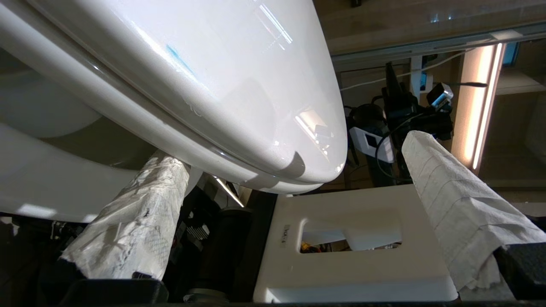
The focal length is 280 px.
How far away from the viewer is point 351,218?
414mm

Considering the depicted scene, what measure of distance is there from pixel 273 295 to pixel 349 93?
112.4 cm

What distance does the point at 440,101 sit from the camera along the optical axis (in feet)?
1.886

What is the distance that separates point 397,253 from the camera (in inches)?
13.28

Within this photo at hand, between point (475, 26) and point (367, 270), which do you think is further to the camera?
point (475, 26)

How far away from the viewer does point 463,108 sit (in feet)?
5.678

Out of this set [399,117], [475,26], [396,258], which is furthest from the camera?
[475,26]

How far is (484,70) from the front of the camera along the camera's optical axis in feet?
5.246

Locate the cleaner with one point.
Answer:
[177, 60]

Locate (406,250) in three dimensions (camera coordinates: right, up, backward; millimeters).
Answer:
(161, -113, -335)

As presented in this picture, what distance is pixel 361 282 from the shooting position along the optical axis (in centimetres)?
33.1

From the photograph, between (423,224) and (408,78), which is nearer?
(423,224)

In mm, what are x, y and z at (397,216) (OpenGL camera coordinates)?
(169, -80, -379)

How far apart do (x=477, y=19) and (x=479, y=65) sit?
585 millimetres

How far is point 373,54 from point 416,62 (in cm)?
25.0

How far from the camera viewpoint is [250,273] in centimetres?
40.0

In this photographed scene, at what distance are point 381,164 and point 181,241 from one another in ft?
1.583

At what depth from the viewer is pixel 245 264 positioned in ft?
1.361
